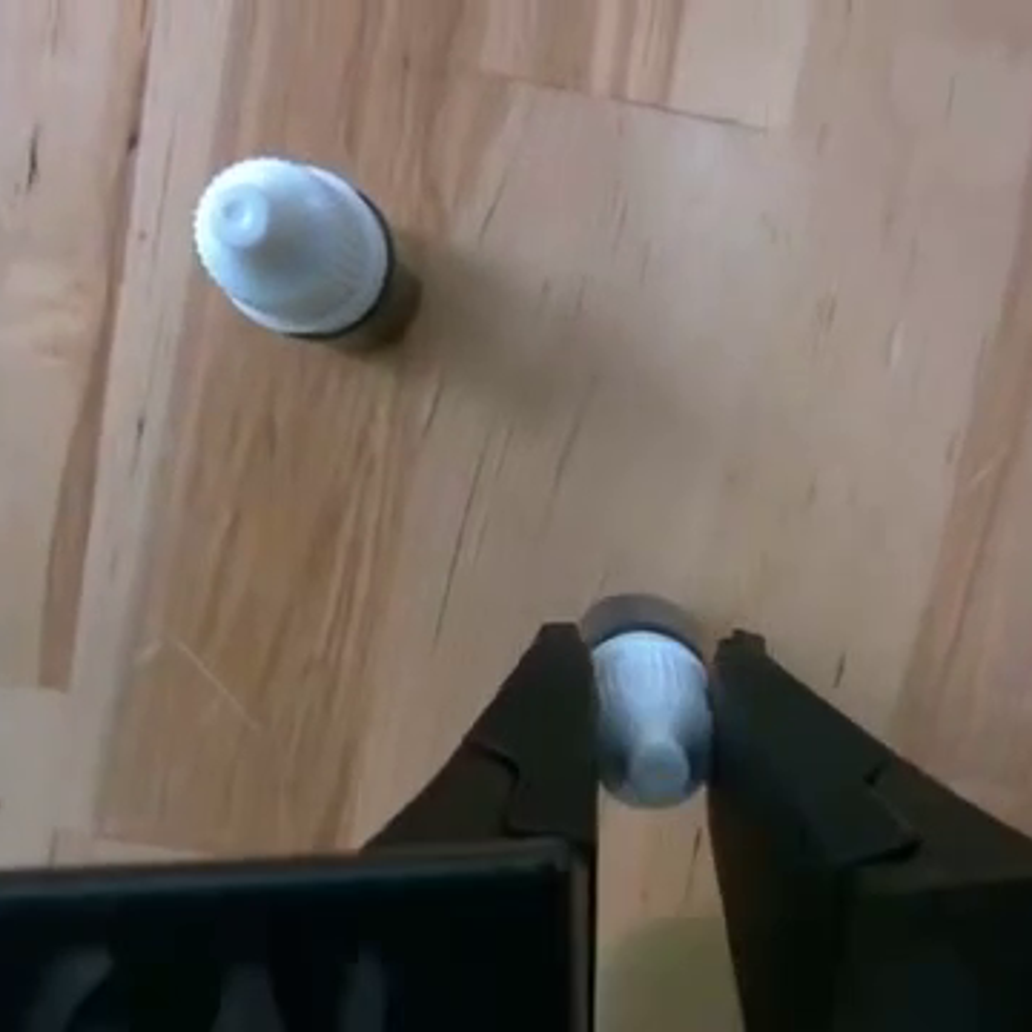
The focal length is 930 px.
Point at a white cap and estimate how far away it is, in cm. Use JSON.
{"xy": [290, 239], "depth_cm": 8.7}
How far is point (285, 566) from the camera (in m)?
0.134
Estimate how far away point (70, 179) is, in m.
0.126
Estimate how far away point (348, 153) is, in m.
0.127
